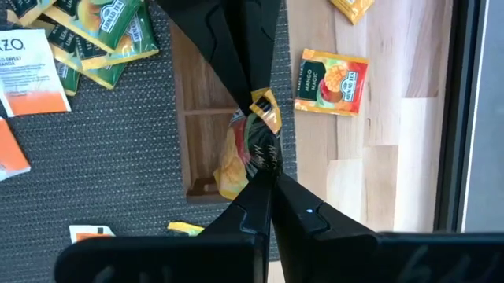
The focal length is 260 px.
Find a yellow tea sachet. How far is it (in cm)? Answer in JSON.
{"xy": [333, 73], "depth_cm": 28.2}
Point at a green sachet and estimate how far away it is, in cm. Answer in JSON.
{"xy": [97, 19], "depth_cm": 24.7}
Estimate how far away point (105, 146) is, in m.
0.28
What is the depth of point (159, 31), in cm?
26.7
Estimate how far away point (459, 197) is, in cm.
30.1
